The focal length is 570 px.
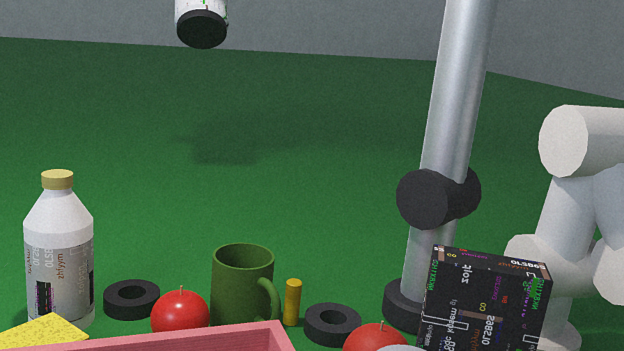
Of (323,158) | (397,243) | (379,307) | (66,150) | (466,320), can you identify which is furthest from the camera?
(323,158)

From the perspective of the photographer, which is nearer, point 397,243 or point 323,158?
point 397,243

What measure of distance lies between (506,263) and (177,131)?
116.3 cm

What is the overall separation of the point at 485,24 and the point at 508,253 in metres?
0.259

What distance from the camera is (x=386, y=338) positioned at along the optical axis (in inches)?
21.62

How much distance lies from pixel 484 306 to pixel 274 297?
0.224 m

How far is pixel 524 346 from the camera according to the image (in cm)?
47.9

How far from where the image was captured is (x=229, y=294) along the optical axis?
620mm

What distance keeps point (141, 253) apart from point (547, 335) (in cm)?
54.0

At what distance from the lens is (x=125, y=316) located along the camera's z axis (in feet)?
2.110

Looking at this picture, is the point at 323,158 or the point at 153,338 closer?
the point at 153,338

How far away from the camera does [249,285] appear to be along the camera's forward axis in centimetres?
61.7

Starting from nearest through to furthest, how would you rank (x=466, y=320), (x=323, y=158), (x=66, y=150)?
(x=466, y=320), (x=66, y=150), (x=323, y=158)

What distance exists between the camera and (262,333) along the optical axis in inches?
20.71

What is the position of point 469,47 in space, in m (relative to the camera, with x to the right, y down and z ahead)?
(0.165, -0.134, 0.592)

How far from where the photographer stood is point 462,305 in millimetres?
480

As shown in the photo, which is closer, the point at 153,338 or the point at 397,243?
the point at 153,338

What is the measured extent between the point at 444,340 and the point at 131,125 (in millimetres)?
1228

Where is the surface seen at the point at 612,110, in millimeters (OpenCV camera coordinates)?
(299, -65, 564)

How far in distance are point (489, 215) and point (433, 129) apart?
0.545m

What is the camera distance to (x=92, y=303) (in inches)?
24.76

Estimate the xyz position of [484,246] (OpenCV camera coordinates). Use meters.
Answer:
(0.293, 0.120, 0.963)

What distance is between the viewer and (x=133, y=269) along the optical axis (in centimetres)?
76.3
